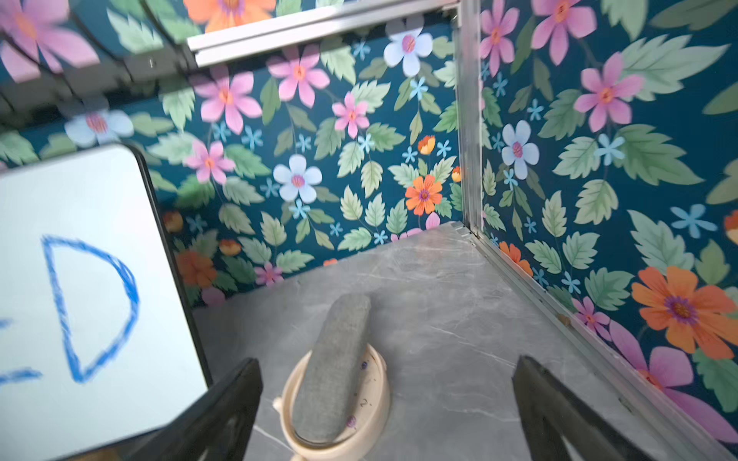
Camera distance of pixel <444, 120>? It's 539 millimetres away.
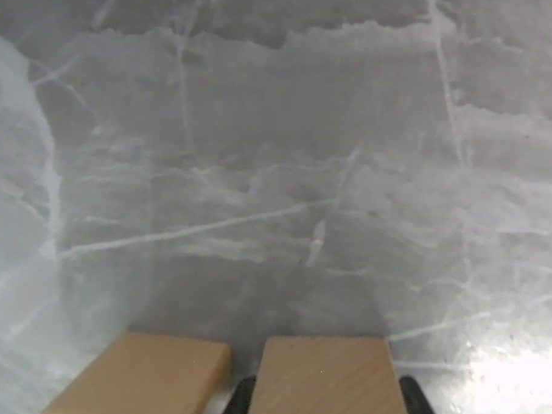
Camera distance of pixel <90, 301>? It's 114 millimetres away.
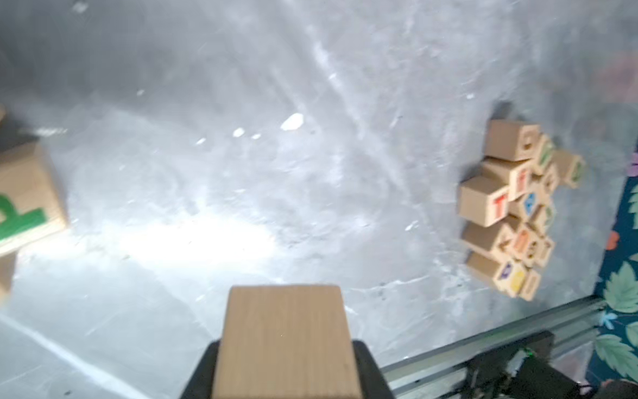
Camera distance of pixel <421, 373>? It's 376 millimetres away.
